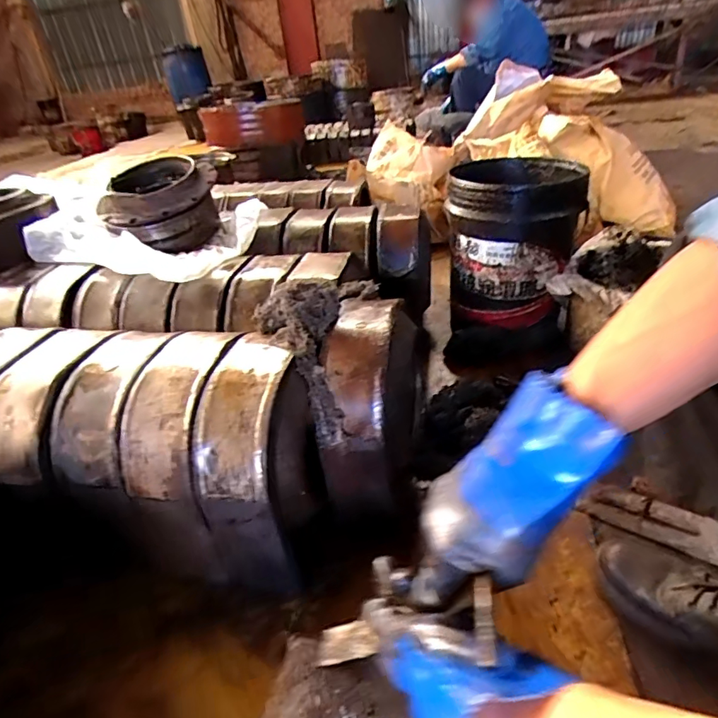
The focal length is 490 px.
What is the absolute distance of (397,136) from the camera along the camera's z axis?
201.8 centimetres

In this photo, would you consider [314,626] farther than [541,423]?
Yes

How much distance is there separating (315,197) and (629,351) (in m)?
1.127

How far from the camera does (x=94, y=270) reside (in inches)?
36.99

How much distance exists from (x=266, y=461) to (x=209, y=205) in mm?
739

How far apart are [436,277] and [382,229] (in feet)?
1.524

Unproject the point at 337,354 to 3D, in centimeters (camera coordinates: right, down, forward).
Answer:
(-2.8, -0.5, 63.5)

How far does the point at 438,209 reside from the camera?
5.689 ft

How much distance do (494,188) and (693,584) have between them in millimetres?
727

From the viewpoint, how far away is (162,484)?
58.6 cm

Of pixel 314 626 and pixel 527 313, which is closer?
pixel 314 626

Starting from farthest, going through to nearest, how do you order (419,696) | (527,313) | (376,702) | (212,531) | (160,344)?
(527,313)
(160,344)
(212,531)
(376,702)
(419,696)

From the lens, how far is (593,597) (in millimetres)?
627

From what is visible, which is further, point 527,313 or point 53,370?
point 527,313

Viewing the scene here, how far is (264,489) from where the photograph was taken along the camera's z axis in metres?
0.551

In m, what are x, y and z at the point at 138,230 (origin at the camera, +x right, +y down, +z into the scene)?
(-0.446, -0.260, 0.981)

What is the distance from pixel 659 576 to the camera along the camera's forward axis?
587 mm

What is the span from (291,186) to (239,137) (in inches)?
54.16

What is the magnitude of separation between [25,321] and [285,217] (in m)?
0.564

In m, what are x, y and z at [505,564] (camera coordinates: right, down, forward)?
(0.107, 0.151, 0.356)

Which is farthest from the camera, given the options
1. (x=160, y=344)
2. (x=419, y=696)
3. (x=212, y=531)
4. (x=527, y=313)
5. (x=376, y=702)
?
(x=527, y=313)

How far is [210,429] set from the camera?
0.560 metres

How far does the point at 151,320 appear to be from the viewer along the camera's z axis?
0.860 metres
